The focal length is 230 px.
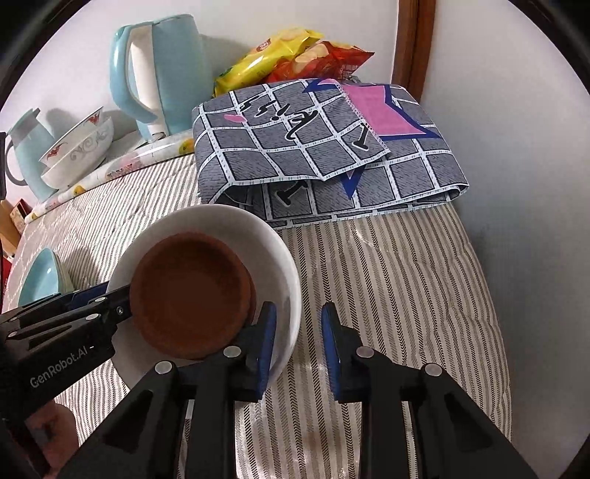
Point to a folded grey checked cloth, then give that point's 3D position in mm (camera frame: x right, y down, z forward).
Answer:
(323, 151), at (23, -93, 197)

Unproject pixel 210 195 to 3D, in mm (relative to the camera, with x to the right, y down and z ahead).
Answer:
(-64, -39, 149)

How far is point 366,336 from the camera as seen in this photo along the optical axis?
145 millimetres

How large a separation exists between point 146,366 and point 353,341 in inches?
4.62

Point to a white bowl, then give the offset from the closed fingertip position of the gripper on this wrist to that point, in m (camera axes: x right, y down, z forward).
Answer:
(273,251), offset (-0.015, -0.036, -0.009)

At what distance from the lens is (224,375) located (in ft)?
0.212

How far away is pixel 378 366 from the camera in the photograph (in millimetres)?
66

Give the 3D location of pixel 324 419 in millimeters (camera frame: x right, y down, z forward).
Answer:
(16, 110, 117)

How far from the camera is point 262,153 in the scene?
0.177 m

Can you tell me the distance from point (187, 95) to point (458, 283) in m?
0.391

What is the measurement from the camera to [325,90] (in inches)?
7.75

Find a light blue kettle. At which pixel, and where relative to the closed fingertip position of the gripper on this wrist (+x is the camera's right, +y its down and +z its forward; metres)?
(162, 78), offset (-0.183, -0.266, 0.064)

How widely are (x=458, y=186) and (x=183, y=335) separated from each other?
0.243 meters

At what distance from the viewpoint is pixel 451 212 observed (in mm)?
201

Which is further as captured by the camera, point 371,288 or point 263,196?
point 263,196

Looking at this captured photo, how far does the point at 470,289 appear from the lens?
0.157m

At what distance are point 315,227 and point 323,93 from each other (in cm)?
14.9

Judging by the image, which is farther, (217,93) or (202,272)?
(217,93)

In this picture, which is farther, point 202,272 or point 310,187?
point 310,187

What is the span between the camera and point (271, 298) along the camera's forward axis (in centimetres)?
12.5

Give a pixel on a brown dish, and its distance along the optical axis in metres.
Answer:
(187,295), 0.119 metres
